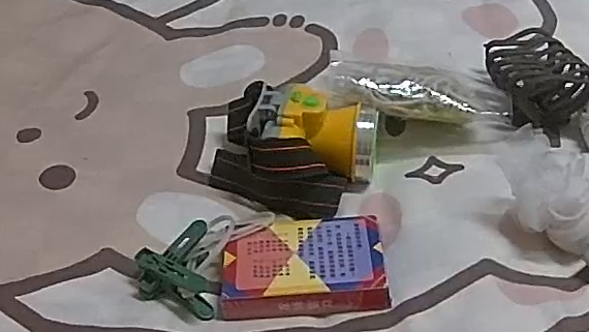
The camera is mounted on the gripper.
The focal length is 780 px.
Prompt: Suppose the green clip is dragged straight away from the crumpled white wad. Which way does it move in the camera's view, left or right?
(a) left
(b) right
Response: (a)

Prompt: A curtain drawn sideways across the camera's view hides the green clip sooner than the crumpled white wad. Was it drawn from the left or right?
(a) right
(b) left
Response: (b)

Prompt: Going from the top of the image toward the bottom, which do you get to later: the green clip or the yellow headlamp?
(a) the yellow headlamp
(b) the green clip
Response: (b)

